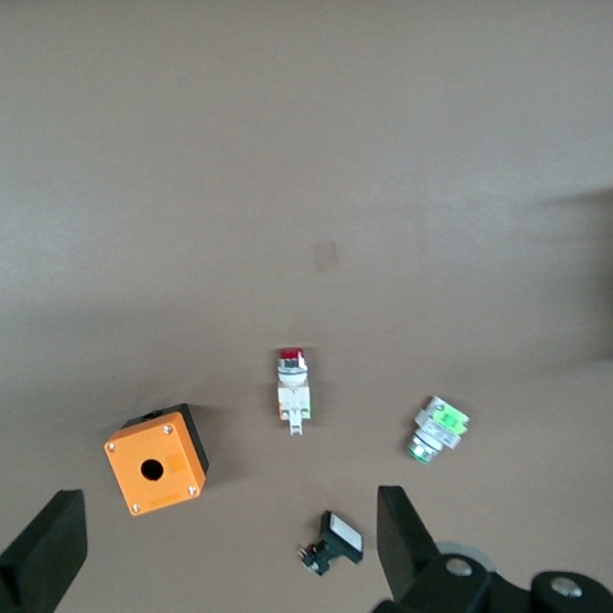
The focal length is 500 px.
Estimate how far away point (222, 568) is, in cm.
54.5
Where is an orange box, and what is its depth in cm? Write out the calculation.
Pixel: (157, 459)
Edge pixels: (142, 417), (174, 503)
Apparent size = √((174 - 142)² + (503 - 417)²) = 92 px
True size ≈ 8.8 cm
Depth = focal length × true size / apparent size = 500 × 8.8 / 92 = 47.8 cm
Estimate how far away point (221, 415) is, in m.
0.52
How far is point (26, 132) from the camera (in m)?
0.49
